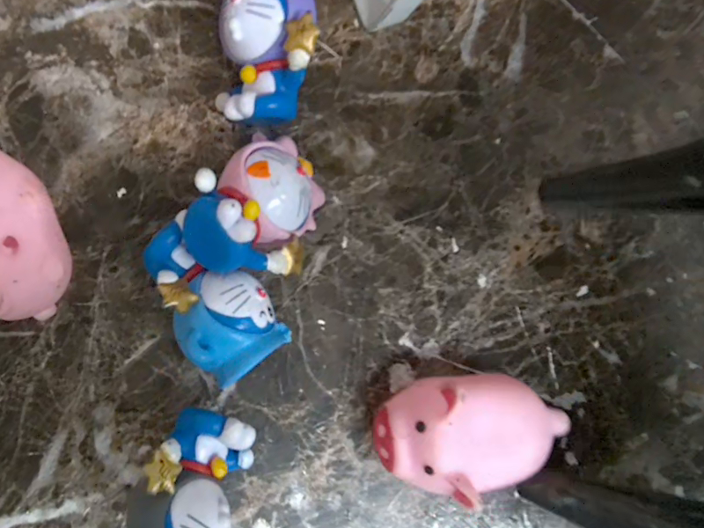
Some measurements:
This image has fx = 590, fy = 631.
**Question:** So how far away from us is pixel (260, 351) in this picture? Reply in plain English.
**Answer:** About 15.8 cm from the camera.

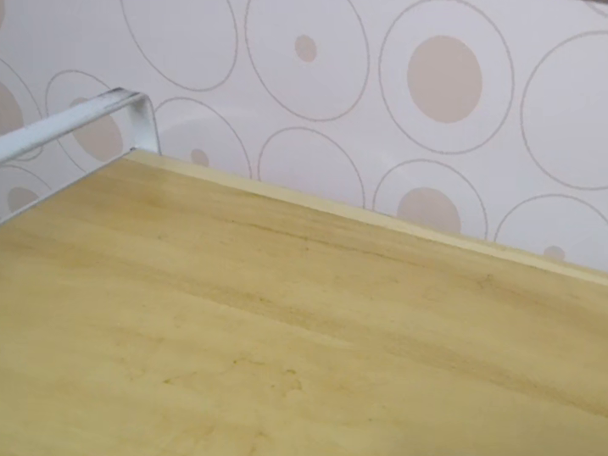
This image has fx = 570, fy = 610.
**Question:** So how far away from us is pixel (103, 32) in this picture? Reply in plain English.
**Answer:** About 56.6 cm from the camera.

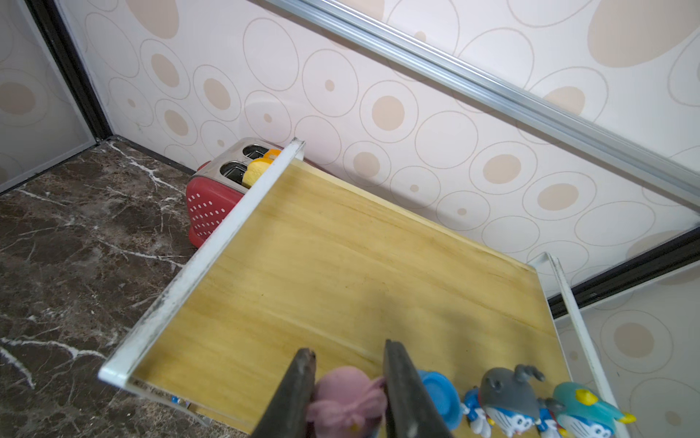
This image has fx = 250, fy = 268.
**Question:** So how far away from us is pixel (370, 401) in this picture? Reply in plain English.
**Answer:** About 8.1 cm from the camera.

